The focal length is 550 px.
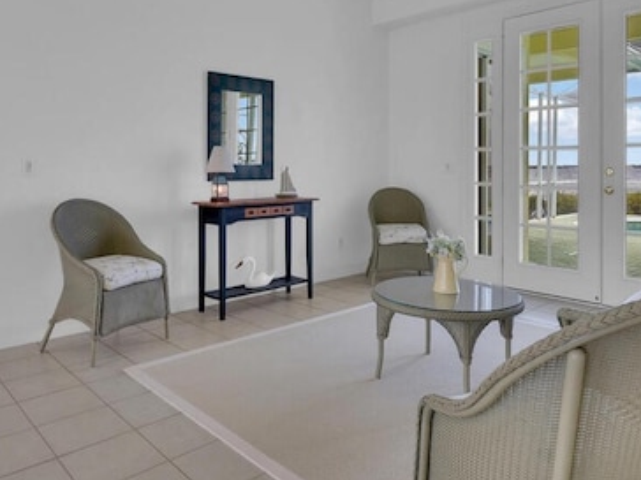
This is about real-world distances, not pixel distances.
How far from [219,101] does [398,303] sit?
98.5 inches

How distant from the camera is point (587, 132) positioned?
4412mm

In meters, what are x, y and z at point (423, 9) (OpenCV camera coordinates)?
(1.01, -2.27, 5.21)

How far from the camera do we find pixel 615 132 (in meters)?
4.26

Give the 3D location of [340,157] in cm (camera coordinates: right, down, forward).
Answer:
(20, -86, 555)

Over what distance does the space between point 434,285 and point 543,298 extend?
2251 mm

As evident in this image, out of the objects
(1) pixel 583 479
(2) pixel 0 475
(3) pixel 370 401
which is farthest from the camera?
(3) pixel 370 401

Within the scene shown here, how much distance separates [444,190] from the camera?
5521 millimetres

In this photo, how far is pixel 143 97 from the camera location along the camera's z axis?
4001 millimetres

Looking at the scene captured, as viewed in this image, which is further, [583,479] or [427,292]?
[427,292]

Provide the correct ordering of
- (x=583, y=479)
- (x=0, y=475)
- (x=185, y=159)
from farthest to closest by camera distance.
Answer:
(x=185, y=159) → (x=0, y=475) → (x=583, y=479)

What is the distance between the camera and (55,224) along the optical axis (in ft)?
11.4

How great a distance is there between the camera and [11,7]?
3.29 meters

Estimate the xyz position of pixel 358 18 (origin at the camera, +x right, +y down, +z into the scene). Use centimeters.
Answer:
(39, -233, 556)

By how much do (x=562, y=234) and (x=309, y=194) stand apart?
2250 millimetres

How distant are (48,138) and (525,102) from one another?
385cm

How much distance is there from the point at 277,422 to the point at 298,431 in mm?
129

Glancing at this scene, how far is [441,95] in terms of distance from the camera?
547 centimetres

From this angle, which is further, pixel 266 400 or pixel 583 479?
pixel 266 400

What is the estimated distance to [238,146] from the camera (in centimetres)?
465

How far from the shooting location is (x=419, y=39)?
559 centimetres

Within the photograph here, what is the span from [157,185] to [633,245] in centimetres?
365

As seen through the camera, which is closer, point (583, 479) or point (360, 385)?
point (583, 479)
